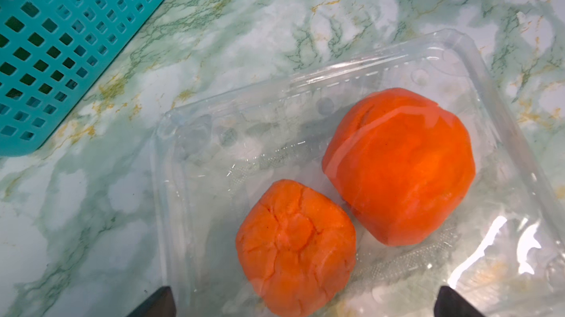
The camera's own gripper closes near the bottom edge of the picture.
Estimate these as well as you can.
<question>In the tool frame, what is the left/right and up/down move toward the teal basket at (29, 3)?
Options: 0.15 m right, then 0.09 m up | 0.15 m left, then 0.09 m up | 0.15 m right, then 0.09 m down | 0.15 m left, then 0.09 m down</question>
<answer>0.15 m left, then 0.09 m up</answer>
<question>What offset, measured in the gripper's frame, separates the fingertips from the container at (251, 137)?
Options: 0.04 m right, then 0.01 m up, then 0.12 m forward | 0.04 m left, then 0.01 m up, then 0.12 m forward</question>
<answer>0.04 m left, then 0.01 m up, then 0.12 m forward</answer>
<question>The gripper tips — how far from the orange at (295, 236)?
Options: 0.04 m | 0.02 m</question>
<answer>0.04 m</answer>
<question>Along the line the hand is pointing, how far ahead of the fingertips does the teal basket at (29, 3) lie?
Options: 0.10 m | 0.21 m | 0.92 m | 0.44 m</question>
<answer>0.10 m</answer>
